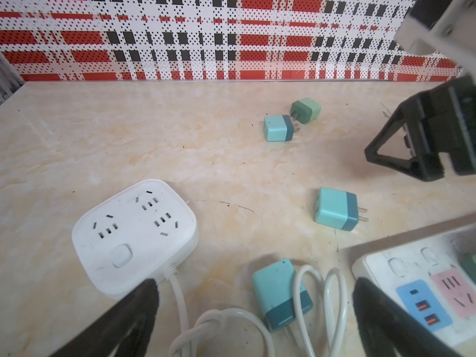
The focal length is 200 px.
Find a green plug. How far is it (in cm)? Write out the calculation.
Pixel: (305, 108)
Edge pixels: (293, 102), (316, 117)
Span in the image = √((316 − 293)² + (117 − 102)²) = 27 px
Real span ≈ 5.1 cm
Depth = focal length × real span ÷ span in the image = 200 × 5.1 ÷ 27 = 37.8 cm
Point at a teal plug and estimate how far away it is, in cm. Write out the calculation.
Pixel: (337, 210)
Edge pixels: (315, 205), (358, 213)
Span in the image = √((358 − 315)² + (213 − 205)²) = 44 px
Real span ≈ 4.9 cm
Depth = focal length × real span ÷ span in the image = 200 × 4.9 ÷ 44 = 22.3 cm
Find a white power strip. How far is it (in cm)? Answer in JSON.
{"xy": [426, 259], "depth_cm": 20.2}
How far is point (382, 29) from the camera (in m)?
0.521
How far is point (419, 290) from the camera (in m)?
0.183
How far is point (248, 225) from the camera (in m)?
0.244
